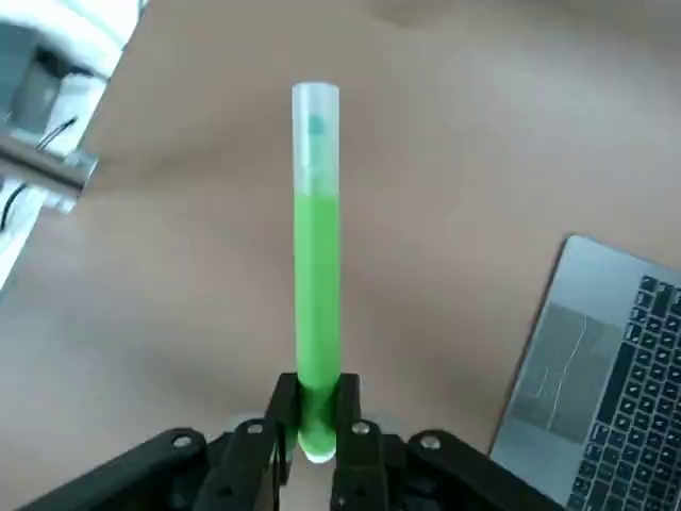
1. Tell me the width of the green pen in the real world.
15 mm.
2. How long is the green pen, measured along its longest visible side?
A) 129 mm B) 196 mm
A)
